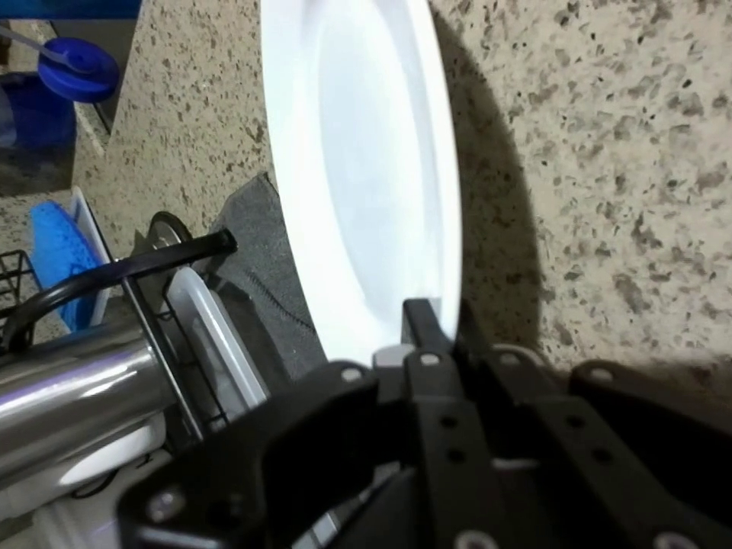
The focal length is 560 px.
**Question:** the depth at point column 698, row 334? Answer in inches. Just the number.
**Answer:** 7.7

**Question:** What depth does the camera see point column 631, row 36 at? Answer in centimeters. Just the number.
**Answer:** 18.5

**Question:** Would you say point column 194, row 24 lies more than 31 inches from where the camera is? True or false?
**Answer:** false

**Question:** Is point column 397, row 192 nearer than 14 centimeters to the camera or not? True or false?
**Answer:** false

